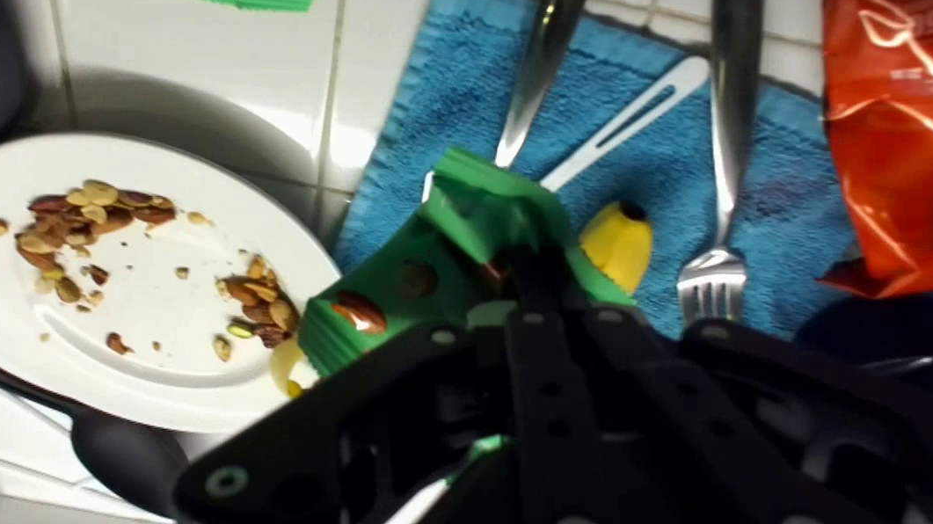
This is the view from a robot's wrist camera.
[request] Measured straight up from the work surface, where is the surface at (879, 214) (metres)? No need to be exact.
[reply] 0.03 meters
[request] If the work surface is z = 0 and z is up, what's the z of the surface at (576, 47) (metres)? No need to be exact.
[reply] 0.00 meters
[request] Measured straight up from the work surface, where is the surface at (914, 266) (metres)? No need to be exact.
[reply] 0.04 meters
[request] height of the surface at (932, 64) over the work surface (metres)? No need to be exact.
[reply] 0.03 meters
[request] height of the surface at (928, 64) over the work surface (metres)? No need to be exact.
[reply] 0.03 meters
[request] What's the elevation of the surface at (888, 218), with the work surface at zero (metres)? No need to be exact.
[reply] 0.03 meters
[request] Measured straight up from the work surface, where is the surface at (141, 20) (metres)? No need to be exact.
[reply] 0.00 meters
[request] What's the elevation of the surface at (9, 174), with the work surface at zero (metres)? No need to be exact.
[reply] 0.02 meters
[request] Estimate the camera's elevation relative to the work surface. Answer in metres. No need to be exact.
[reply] 0.23 meters
